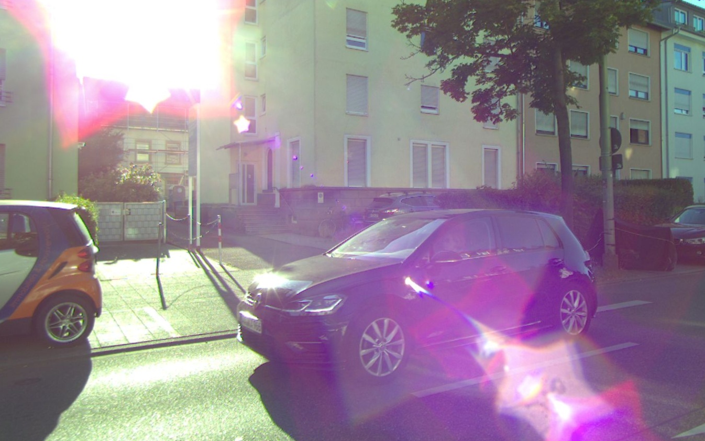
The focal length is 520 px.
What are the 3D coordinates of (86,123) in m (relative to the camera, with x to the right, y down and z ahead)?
(-19.84, -6.91, 37.23)

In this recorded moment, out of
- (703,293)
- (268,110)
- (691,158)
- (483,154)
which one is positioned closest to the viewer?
(703,293)

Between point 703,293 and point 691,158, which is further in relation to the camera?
point 691,158

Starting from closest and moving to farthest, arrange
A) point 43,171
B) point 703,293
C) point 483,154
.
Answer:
point 703,293 < point 43,171 < point 483,154

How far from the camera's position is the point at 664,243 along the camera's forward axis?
39.5 ft

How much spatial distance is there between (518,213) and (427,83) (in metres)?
9.70

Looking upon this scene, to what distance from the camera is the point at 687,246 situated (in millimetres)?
13094

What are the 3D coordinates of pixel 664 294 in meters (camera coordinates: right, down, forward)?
(5.13, 1.16, 8.84)

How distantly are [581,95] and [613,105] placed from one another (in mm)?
3188

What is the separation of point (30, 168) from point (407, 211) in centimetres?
1205

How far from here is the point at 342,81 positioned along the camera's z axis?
21216 millimetres

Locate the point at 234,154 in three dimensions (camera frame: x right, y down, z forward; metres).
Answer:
(-5.79, -3.10, 24.74)

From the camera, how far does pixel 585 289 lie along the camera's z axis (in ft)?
20.1

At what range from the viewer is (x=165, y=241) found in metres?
16.9

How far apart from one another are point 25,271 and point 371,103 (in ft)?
58.9

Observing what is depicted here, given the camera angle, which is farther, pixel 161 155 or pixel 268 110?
pixel 161 155

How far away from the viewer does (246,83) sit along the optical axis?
24967 mm

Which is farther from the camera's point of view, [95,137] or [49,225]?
[95,137]

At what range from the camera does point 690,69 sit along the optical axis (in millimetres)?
36647

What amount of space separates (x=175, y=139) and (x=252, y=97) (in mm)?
26504

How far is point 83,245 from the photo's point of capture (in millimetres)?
5765

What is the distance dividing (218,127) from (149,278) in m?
16.7

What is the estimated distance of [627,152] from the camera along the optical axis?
32.6 meters
